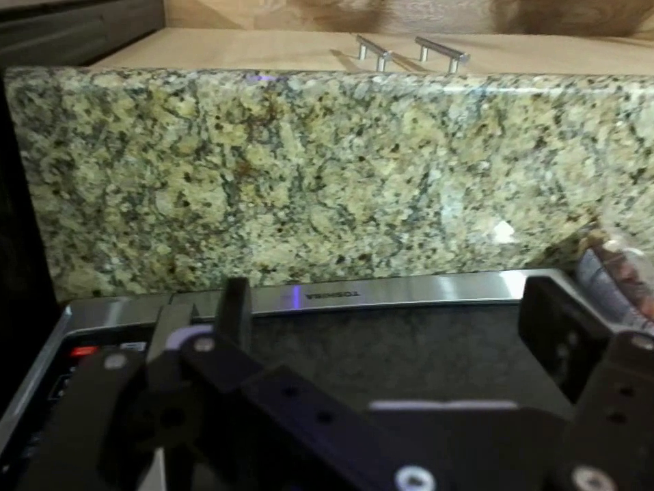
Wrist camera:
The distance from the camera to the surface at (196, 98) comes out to 42.1 cm.
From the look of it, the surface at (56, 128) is 41.8 cm from the camera.
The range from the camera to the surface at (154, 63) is 67.3 cm.
